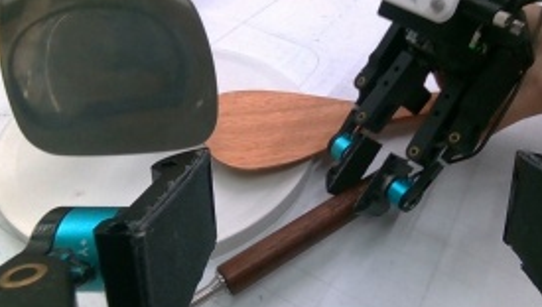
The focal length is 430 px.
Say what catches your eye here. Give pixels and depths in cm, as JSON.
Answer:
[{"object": "wooden spatula", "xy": [282, 126], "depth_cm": 28.9}]

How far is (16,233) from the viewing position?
0.257 m

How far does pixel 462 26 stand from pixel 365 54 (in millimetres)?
192

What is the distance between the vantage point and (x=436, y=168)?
21.7 cm

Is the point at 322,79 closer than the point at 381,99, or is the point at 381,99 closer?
the point at 381,99

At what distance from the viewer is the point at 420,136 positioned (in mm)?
218

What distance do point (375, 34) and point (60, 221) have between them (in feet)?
1.261

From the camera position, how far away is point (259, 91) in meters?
0.312

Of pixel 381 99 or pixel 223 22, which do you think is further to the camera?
pixel 223 22

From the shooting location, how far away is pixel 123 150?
205 millimetres

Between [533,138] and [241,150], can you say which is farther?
[533,138]

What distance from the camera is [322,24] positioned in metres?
0.427

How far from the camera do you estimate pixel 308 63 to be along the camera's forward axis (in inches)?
14.86

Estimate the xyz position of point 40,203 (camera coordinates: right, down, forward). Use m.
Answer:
(-0.132, 0.029, 0.262)

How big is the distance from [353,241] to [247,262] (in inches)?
2.61

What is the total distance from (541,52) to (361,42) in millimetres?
205

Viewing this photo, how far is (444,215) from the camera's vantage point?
0.853 feet

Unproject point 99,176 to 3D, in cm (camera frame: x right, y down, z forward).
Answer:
(-10.4, 1.4, 27.6)
